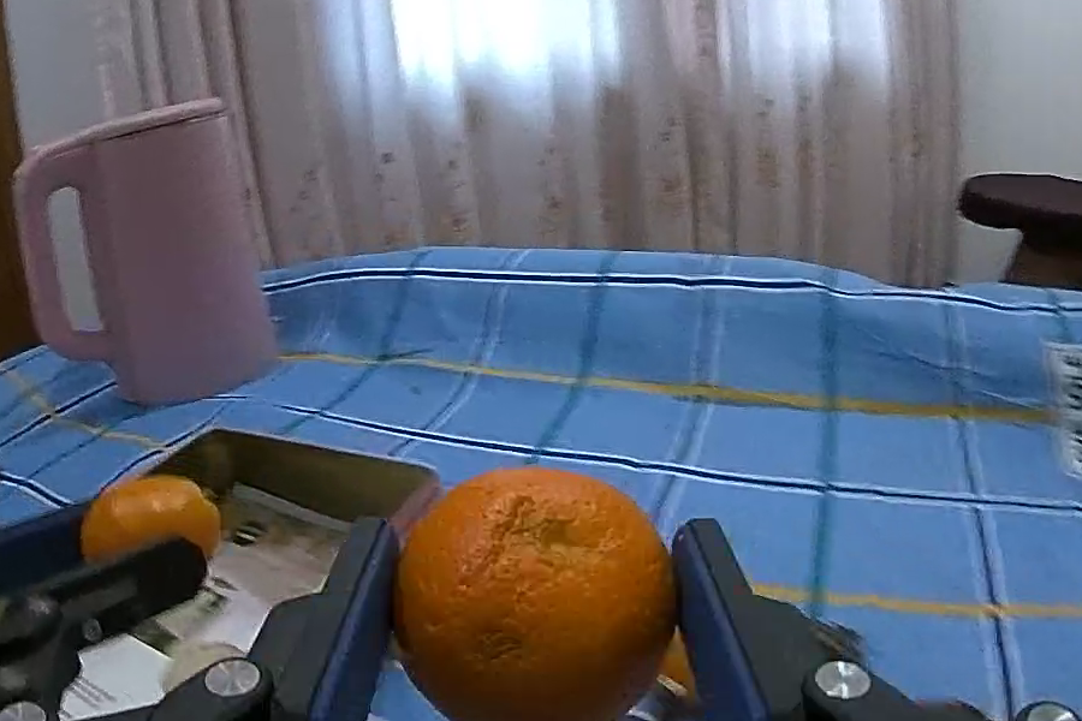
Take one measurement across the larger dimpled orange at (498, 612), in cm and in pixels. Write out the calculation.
Actual span ≈ 4.3 cm
Edges: (394, 629), (675, 586)
Span in the image = √((675 - 394)² + (629 - 586)²) = 284 px
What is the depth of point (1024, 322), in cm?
36.5
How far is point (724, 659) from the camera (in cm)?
8.6
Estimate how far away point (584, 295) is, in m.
0.50
